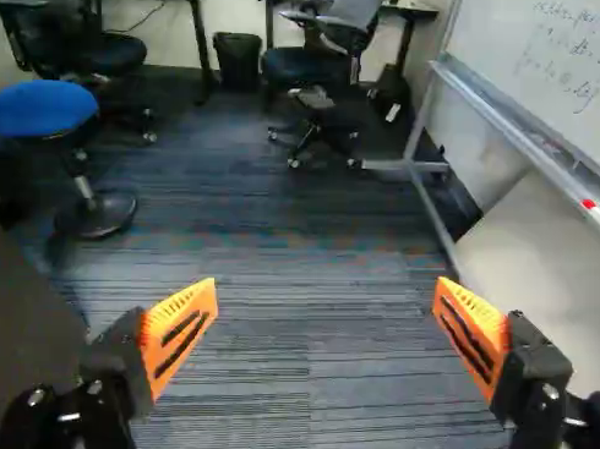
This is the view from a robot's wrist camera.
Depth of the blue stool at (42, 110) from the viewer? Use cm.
about 99 cm
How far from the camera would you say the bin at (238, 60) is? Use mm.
about 2359 mm
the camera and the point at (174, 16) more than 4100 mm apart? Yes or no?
no
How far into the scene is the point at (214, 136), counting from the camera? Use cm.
about 200 cm
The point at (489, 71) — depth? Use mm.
about 986 mm
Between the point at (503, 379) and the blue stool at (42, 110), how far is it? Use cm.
about 135 cm
